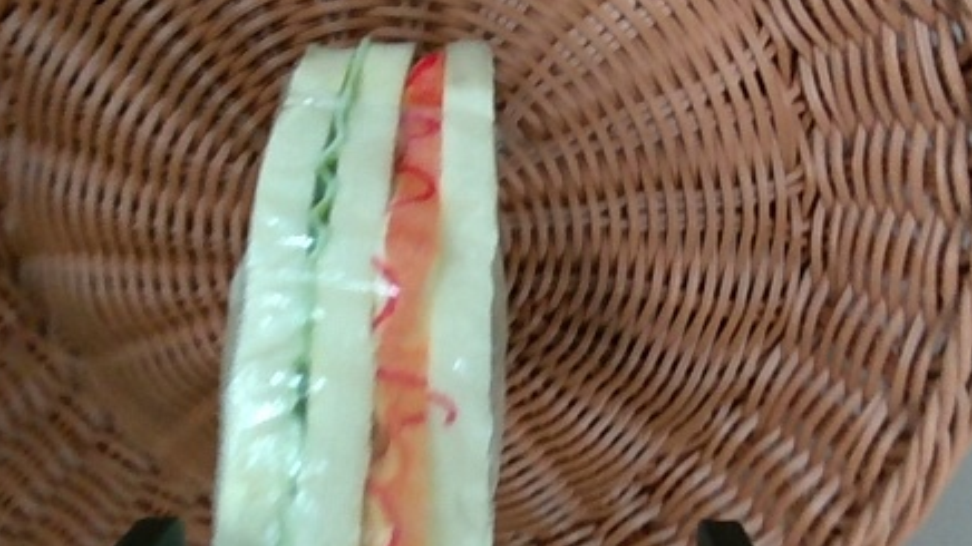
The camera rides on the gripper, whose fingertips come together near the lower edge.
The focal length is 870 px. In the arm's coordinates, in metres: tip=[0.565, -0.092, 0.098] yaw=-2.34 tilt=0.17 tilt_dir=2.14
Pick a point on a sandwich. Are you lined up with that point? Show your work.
Sandwich: at (362, 424)
Where the gripper would land: (448, 533)
Error right in the image: about -0.015 m
Error up in the image: about 0.021 m
Image right, in the arm's axes = (cos(yaw), sin(yaw)) = (cos(-2.34), sin(-2.34)) = (-0.696, -0.718)
Image up, in the arm's axes = (-sin(yaw), cos(yaw)) = (0.718, -0.696)
Move = error right * image right + error up * image up = -0.015 * (-0.696, -0.718) + 0.021 * (0.718, -0.696) = (0.026, -0.004) m
Goal = tip + move = (0.565, -0.092) + (0.026, -0.004) = (0.591, -0.096) m
Distance to move = sqrt(0.026^2 + (-0.004)^2) = 0.026 m
Lined up (within 0.02 m)? 0.026 >= 0.02, so no
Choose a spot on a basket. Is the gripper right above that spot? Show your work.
Basket: at (752, 157)
Where the gripper would land: (448, 533)
Error right in the image: about 0.073 m
Error up in the image: about 0.053 m
Image right, in the arm's axes = (cos(yaw), sin(yaw)) = (cos(-2.34), sin(-2.34)) = (-0.696, -0.718)
Image up, in the arm's axes = (-sin(yaw), cos(yaw)) = (0.718, -0.696)
Move = error right * image right + error up * image up = 0.073 * (-0.696, -0.718) + 0.053 * (0.718, -0.696) = (-0.013, -0.089) m
Goal = tip + move = (0.565, -0.092) + (-0.013, -0.089) = (0.552, -0.181) m
Distance to move = sqrt((-0.013)^2 + (-0.089)^2) = 0.090 m
Lined up (within 0.02 m)? 0.090 >= 0.02, so no
